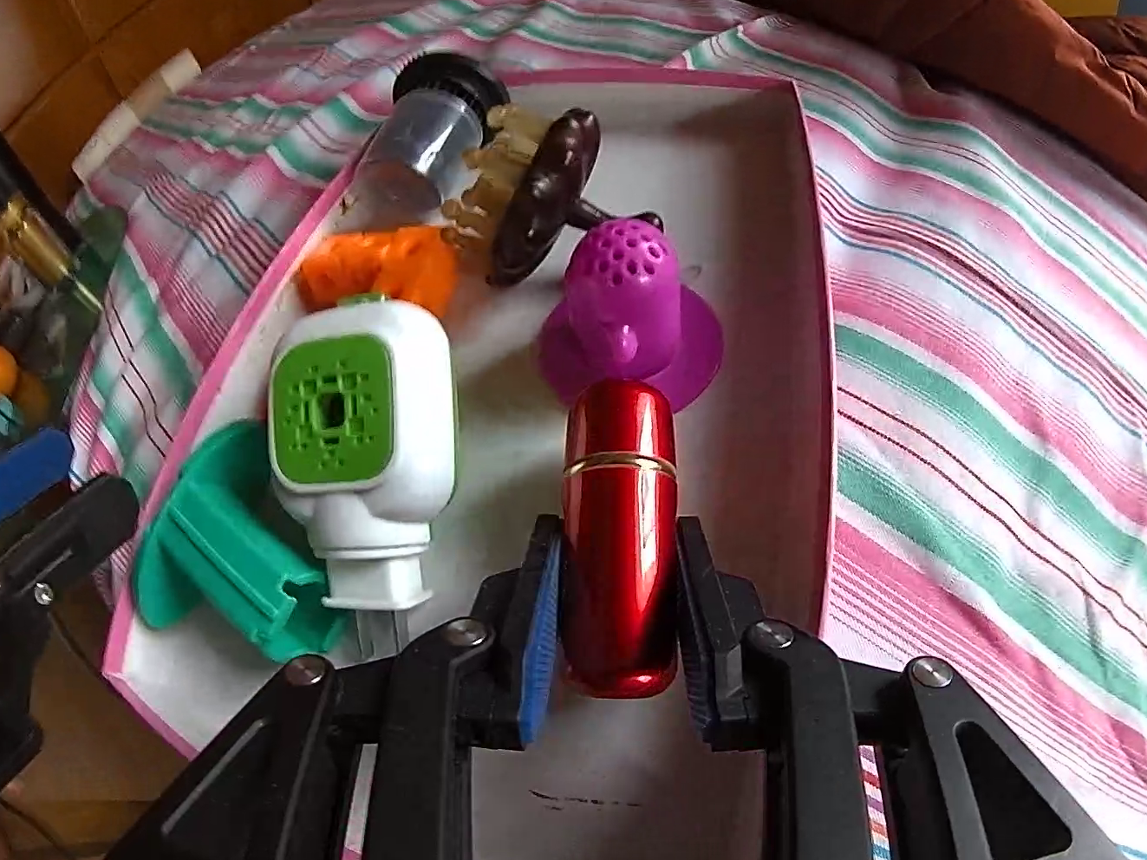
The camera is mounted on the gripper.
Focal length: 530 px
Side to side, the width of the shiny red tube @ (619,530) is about 2.3 cm.
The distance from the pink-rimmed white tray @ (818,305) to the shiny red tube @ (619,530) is 8.4 cm.
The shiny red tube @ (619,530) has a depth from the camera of 10.5 cm.
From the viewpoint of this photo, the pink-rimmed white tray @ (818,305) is 13.9 cm away.
